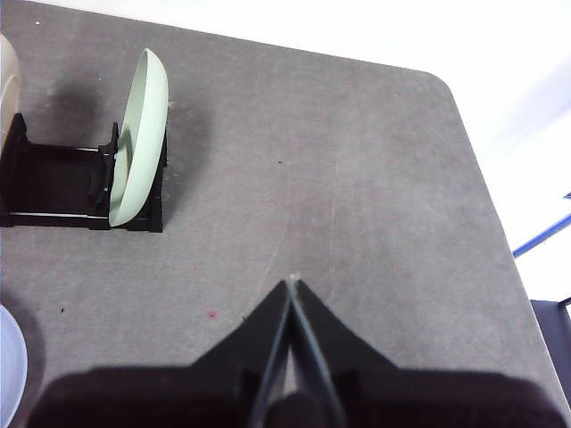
depth reading for the rack at column 53, row 183: 0.51m
depth reading for the point at column 278, row 143: 0.65m
depth reading for the point at column 482, row 299: 0.60m
depth reading for the point at column 372, row 134: 0.72m
depth reading for the point at column 360, row 230: 0.60m
